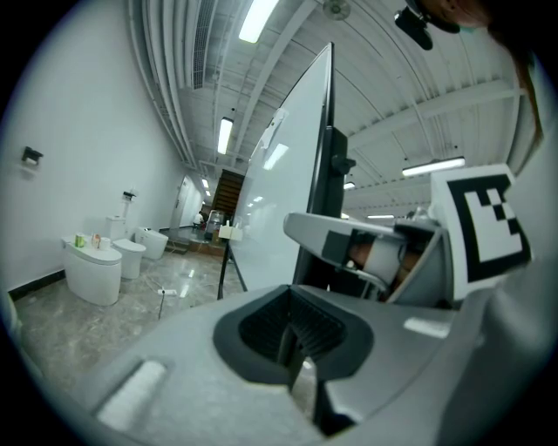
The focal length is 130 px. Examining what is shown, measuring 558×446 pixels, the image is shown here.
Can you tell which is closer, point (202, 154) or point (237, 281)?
point (237, 281)

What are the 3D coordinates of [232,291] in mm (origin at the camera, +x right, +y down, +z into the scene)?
(-726, 1010, 1691)

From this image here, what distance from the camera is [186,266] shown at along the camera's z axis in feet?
6.580

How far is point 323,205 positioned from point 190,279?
2.227 metres

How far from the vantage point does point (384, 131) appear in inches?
52.35

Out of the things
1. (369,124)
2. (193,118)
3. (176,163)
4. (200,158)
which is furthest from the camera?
(200,158)

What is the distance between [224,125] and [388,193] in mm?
4153

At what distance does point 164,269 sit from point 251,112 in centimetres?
267.5

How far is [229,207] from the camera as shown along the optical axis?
4.662 metres

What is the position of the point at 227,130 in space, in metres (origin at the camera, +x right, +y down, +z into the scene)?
(-0.869, -1.425, 1.720)

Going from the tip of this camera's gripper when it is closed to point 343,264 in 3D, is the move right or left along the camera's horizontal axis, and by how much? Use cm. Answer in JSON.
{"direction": "right", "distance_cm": 2.9}

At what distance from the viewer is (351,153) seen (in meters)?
2.109

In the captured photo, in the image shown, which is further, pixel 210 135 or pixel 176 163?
pixel 176 163

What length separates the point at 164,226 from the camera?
9.735 ft

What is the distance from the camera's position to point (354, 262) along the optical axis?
0.074m

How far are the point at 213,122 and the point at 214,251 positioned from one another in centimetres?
294.9

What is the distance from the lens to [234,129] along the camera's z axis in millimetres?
2079

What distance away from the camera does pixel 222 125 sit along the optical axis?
5.244 feet

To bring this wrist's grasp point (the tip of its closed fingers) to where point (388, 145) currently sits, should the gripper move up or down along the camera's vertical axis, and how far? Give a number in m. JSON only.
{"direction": "up", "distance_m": 1.286}

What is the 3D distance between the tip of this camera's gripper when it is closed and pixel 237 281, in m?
2.331

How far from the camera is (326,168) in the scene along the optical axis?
0.139 metres

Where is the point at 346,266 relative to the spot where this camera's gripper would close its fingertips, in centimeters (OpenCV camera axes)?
(3.1, -2.6, -3.5)

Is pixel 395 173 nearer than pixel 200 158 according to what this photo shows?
Yes

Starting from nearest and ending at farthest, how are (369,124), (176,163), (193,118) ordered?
(369,124)
(193,118)
(176,163)

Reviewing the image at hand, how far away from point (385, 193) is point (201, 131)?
482.1cm

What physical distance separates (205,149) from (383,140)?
3866 millimetres

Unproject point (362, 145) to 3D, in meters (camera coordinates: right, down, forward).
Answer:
(1.226, -1.183, 1.685)
